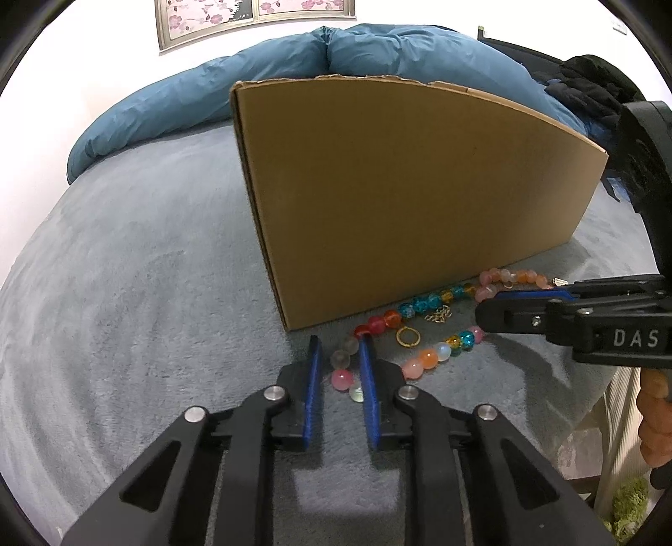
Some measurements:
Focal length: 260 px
camera-nearest of pixel (183,294) and pixel (289,491)	pixel (289,491)
pixel (369,265) observed depth (inches)	4
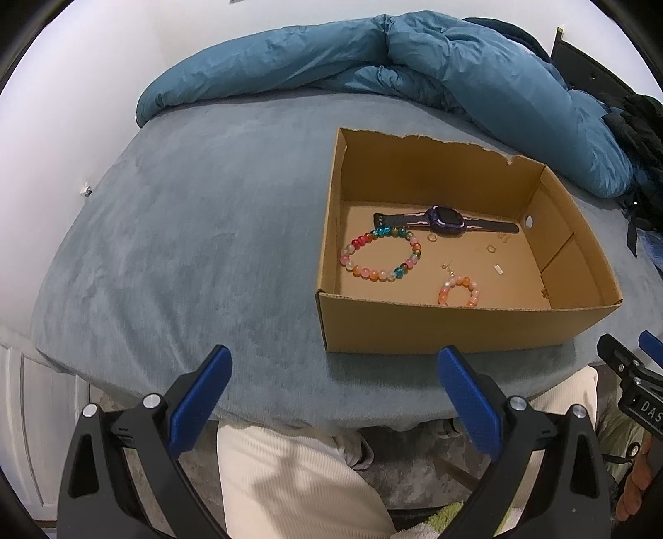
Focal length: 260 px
camera-nearest of pixel (298,310) and pixel (457,379)	pixel (457,379)
pixel (503,377) observed depth (inches)	8
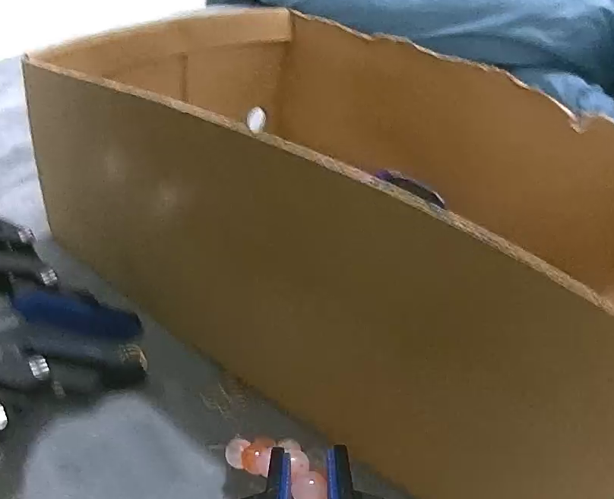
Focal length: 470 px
camera-nearest of pixel (51,440) and pixel (570,172)	pixel (51,440)
pixel (523,440) observed depth (inches)	4
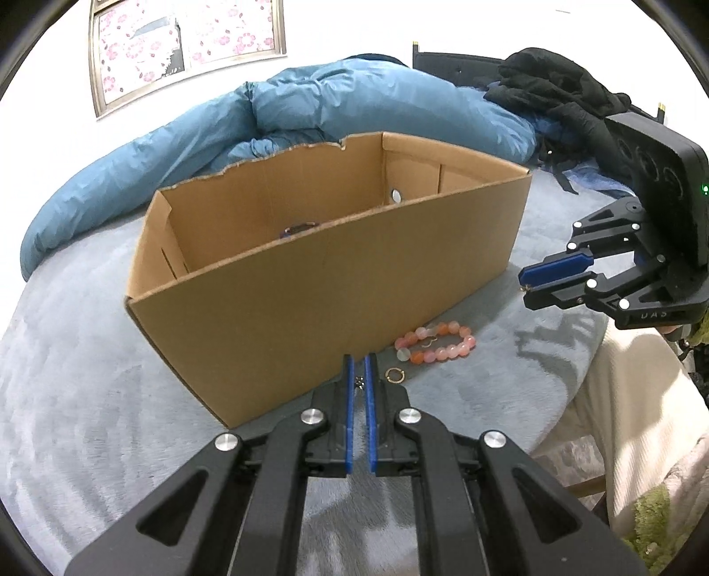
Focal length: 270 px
camera-nearest of pixel (507,339) and pixel (568,184)	pixel (507,339)
pixel (442,402) observed depth (inches)	6
